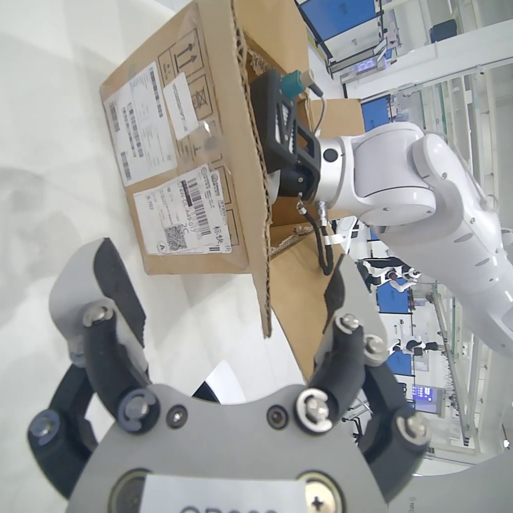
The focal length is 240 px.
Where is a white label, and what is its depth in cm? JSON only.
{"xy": [136, 113], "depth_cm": 24.3}
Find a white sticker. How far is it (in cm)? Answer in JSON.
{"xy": [183, 214], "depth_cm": 23.9}
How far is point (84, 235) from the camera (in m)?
0.252
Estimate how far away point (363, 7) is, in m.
3.245
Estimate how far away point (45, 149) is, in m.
0.226
